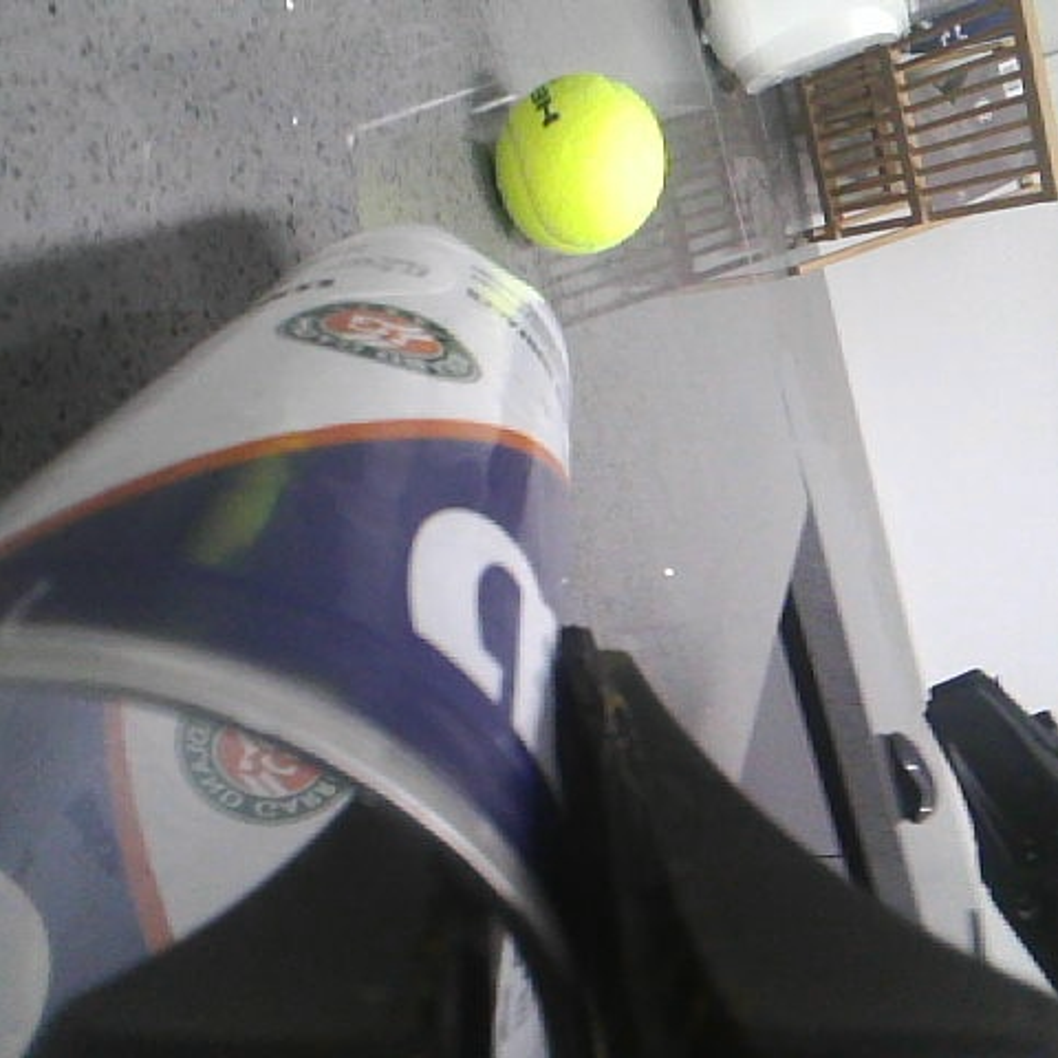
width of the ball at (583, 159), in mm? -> 65 millimeters
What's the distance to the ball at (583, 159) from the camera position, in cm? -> 39.5 centimeters
